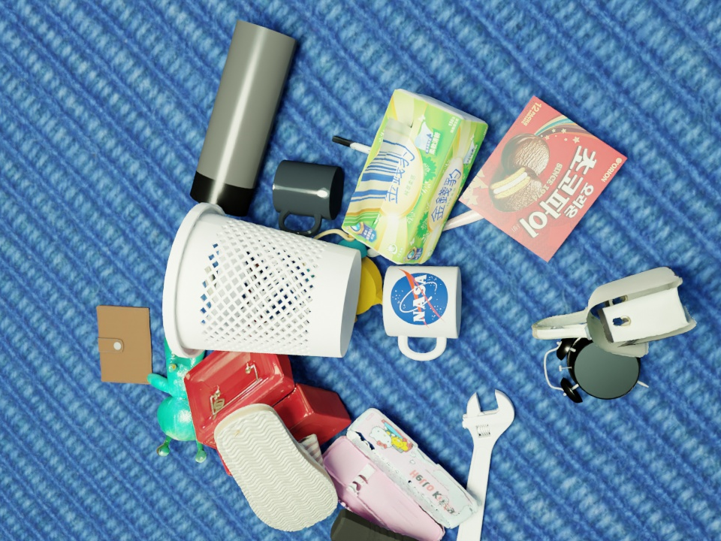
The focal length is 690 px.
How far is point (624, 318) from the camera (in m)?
0.774
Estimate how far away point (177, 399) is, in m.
0.979
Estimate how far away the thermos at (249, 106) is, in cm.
91.7
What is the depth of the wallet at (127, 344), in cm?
105.4
